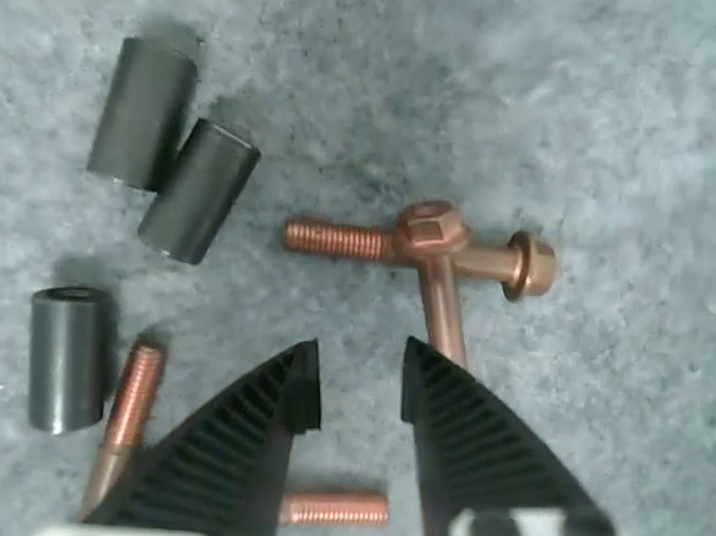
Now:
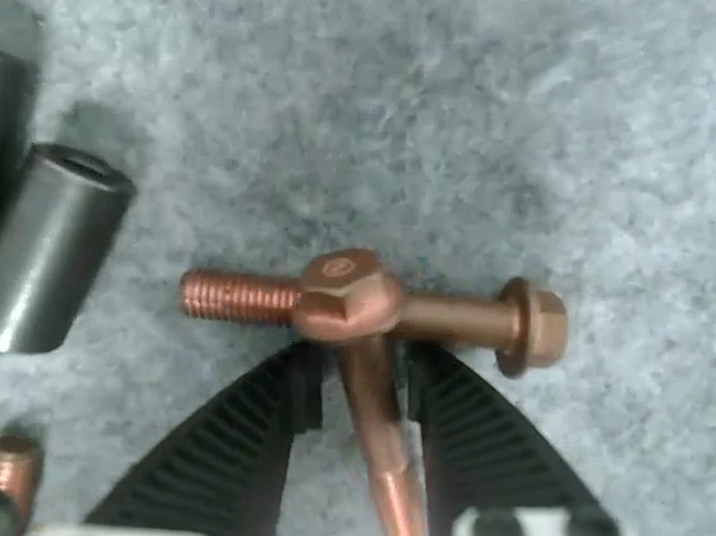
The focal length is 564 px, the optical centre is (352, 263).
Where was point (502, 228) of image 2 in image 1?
[507, 195]
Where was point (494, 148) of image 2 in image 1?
[502, 137]
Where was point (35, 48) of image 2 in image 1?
[197, 59]
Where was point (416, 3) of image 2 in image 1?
[450, 39]
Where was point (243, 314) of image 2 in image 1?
[328, 250]
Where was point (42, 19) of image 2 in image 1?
[202, 41]
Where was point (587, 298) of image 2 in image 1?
[568, 249]
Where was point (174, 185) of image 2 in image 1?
[283, 157]
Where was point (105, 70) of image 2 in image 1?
[241, 77]
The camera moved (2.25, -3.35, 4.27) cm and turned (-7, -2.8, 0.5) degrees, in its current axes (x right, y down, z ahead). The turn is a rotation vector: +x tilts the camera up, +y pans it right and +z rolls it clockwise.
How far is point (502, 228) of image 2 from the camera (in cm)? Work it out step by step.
In image 1: (507, 195)
Lens distortion: small
Corrected for the turn = (507, 195) rotated by (7, 2.8, -0.5) degrees = (540, 121)
Disparity in y = 121 - 228 = -107 px
Pixels from centre = 121 - 263 = -142 px
Depth = (focal length * move down - pixels from centre * move ahead) / disparity = (564 * (-3.35) - (-142) * 4.27) / (-107) = (-1889.4 - (-606.34)) / (-107) = -1283.06 / (-107) = 12.0 cm
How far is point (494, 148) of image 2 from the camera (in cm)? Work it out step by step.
In image 1: (502, 137)
Lens distortion: small
Corrected for the turn = (502, 137) rotated by (7, 2.8, -0.5) degrees = (537, 58)
Disparity in y = 58 - 148 = -90 px
Pixels from centre = 58 - 263 = -205 px
Depth = (focal length * move down - pixels from centre * move ahead) / disparity = (564 * (-3.35) - (-205) * 4.27) / (-90) = (-1889.4 - (-875.35)) / (-90) = -1014.05 / (-90) = 11.3 cm
